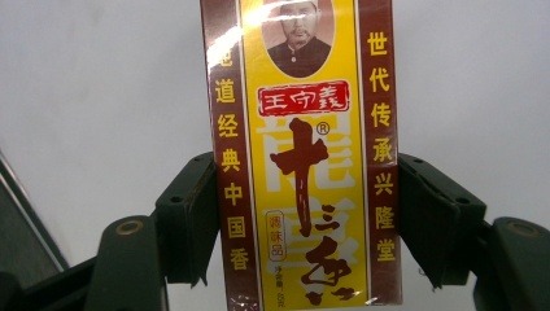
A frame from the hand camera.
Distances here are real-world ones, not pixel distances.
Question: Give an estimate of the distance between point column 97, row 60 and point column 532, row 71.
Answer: approx. 26.0 centimeters

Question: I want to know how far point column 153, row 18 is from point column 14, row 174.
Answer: approx. 14.9 centimeters

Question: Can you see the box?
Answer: yes

